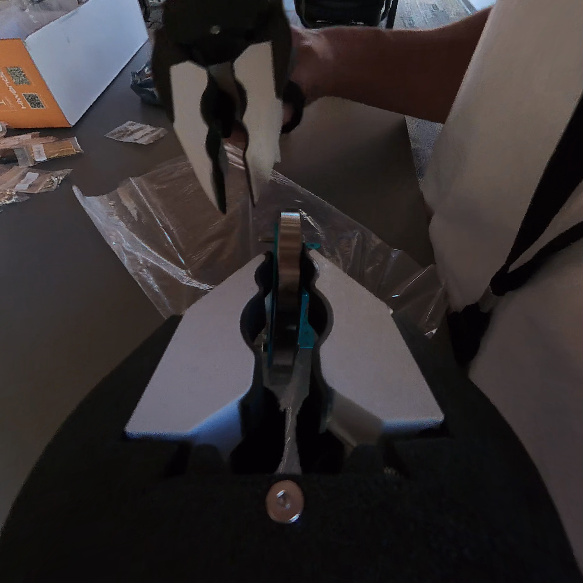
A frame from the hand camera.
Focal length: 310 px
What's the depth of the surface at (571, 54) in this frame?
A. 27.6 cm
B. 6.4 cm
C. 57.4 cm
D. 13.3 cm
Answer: D. 13.3 cm
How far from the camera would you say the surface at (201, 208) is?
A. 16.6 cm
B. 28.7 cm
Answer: B. 28.7 cm
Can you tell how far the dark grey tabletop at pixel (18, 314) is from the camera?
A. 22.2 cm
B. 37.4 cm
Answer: A. 22.2 cm
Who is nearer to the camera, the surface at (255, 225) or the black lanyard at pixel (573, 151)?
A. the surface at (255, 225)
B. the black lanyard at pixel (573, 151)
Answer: B. the black lanyard at pixel (573, 151)
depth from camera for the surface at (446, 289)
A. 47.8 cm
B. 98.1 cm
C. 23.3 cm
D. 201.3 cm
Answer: C. 23.3 cm
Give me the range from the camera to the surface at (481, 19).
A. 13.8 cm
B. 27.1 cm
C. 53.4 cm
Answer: B. 27.1 cm
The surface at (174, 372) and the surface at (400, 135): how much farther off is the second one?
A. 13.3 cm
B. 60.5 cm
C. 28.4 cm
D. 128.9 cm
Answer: C. 28.4 cm
